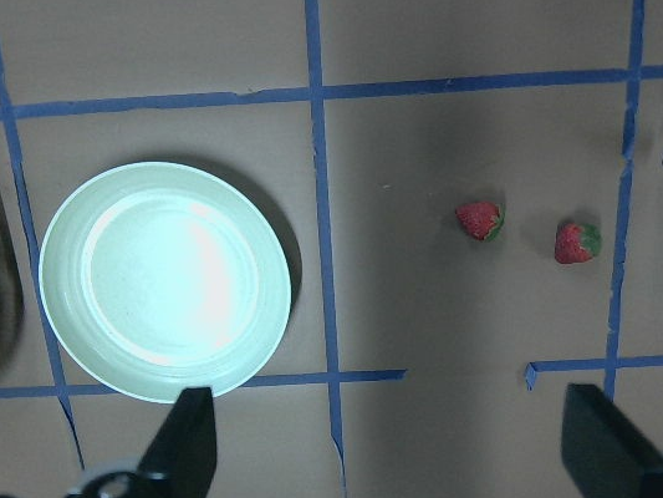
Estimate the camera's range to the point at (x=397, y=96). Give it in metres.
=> Looking through the camera, the point at (x=397, y=96) is about 0.440 m away.
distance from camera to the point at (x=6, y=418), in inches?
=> The point at (x=6, y=418) appears at a camera distance of 20.5 in.
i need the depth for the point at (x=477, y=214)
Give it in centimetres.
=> In camera coordinates, the point at (x=477, y=214) has a depth of 43.8 cm.
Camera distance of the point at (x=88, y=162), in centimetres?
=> The distance between the lens and the point at (x=88, y=162) is 45.9 cm.
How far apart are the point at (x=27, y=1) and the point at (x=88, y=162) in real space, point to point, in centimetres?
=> The 3D distance between the point at (x=27, y=1) and the point at (x=88, y=162) comes to 12.0 cm.
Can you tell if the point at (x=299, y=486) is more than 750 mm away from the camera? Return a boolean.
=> false
